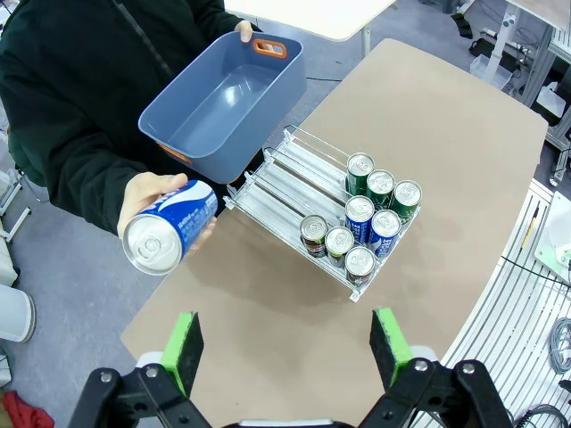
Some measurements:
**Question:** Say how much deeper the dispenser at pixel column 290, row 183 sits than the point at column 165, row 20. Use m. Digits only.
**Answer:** 0.228

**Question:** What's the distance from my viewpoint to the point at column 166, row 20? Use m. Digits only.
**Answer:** 0.527

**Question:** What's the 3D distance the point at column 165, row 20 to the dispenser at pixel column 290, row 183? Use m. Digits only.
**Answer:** 0.463

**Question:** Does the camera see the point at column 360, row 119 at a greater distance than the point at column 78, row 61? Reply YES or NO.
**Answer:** YES

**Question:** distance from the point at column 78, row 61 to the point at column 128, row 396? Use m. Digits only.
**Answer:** 0.597

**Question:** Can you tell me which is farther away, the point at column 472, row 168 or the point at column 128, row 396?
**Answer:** point at column 472, row 168

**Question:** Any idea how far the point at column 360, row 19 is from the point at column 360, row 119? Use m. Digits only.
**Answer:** 0.493

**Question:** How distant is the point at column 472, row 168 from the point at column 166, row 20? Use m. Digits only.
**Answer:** 0.768

